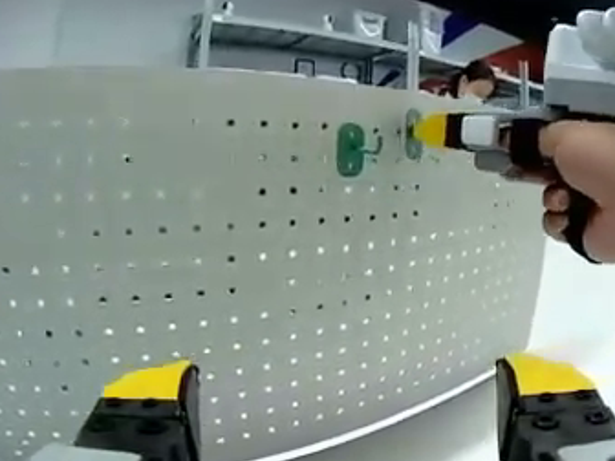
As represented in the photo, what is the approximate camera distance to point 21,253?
22.6 cm

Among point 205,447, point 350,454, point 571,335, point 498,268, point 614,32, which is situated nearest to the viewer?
point 614,32

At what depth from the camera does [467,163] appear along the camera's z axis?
38.5 cm

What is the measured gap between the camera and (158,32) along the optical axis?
7.782 ft

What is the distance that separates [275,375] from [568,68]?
33.5cm

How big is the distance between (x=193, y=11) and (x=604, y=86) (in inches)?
114.86

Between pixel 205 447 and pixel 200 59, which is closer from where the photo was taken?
pixel 205 447

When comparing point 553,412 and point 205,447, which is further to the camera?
point 205,447

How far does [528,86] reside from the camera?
2.87 metres

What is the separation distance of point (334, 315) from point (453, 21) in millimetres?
4251

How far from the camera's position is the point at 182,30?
244.1 cm

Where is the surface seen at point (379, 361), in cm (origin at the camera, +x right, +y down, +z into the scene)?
(7.3, 13.9, 38.7)

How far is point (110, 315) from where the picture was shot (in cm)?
26.4

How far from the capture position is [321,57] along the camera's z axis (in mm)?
2934

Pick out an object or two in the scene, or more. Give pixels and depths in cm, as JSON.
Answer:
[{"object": "white pegboard", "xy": [229, 269], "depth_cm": 29.8}]

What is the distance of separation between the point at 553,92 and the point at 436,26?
316.6 centimetres

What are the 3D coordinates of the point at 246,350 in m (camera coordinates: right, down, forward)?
(-0.053, 0.103, 0.319)

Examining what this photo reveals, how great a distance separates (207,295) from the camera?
0.967 feet
